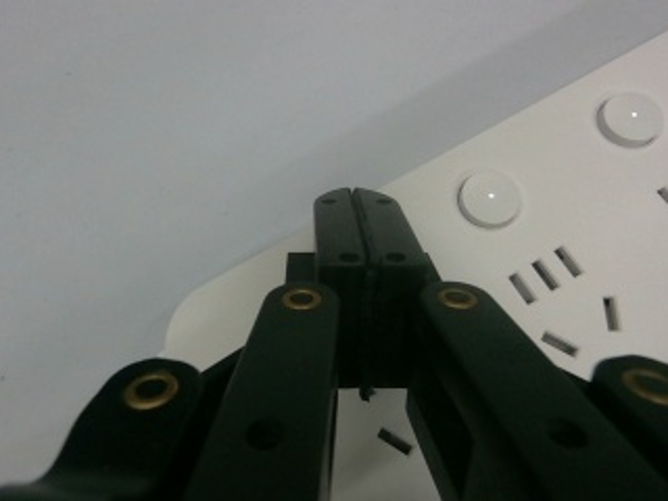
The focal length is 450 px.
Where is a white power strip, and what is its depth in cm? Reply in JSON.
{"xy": [587, 211], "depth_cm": 10.9}
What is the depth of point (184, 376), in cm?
6.2
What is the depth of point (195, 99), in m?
0.17
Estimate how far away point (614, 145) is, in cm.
11.4
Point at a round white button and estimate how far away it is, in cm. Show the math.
Pixel: (631, 115)
Edges: (610, 100), (651, 141)
Size in pixels = sqrt((651 - 610)**2 + (141 - 100)**2) = 58 px
Real size ~ 1.4 cm
Distance from the camera = focal length * real size / size in pixels = 450 * 1.4 / 58 = 10.9 cm
